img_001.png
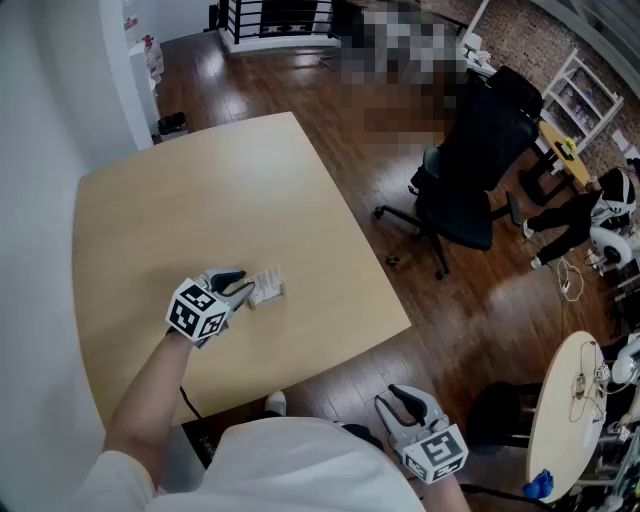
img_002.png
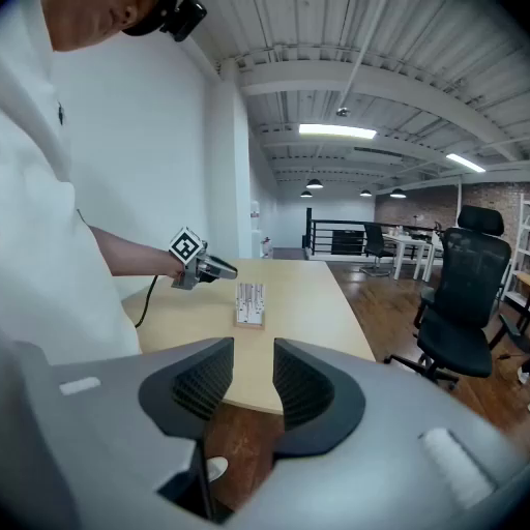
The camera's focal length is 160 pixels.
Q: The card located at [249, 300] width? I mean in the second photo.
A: About 3.5 inches.
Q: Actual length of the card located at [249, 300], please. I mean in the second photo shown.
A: About 5.5 inches, I think.
